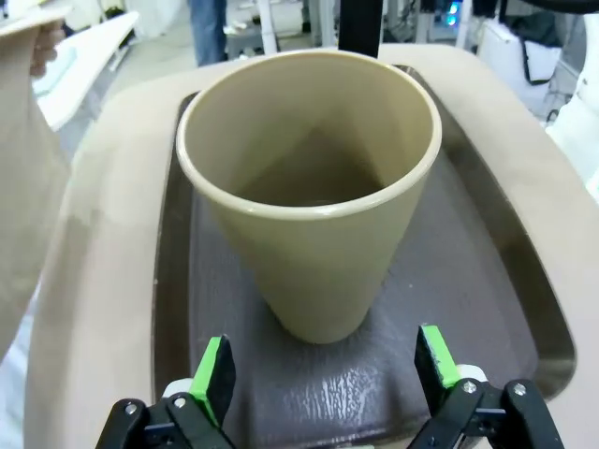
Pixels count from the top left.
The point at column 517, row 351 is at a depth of 20.2 cm.
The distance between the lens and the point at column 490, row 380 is 19.2 cm.
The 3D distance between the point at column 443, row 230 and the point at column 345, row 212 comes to 21.3 cm.
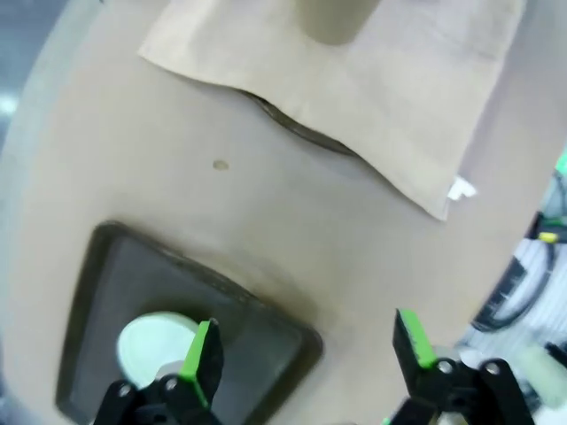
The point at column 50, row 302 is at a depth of 35.5 cm.
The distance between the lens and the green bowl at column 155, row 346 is 30.1 cm.
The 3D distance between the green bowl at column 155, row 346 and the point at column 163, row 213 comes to 14.2 cm.
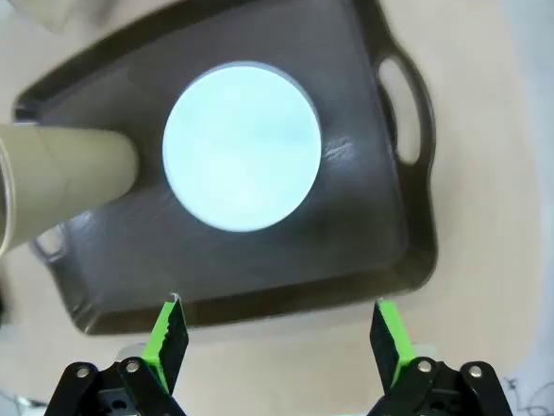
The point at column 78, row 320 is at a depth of 33.9 cm.
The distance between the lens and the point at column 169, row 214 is 31.0 cm.
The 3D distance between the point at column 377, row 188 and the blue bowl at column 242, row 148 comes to 11.8 cm.
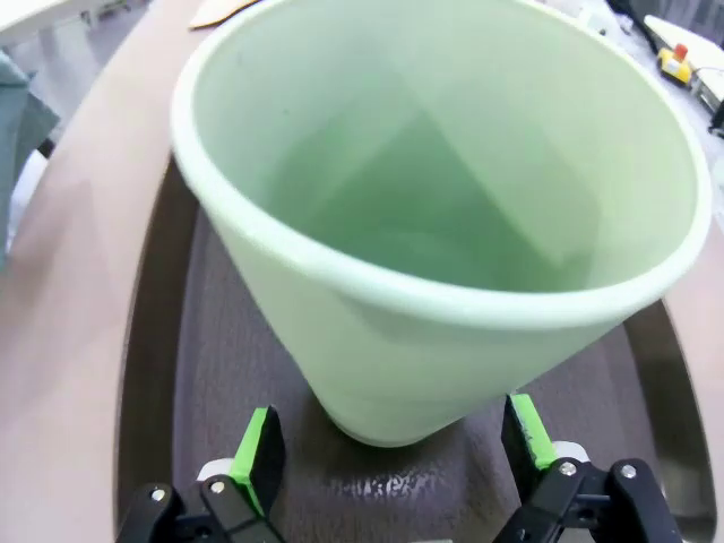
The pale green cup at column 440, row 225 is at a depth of 13.8 cm.
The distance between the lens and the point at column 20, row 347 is 19.1 cm.
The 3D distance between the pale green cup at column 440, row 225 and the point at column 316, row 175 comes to 4.6 cm.
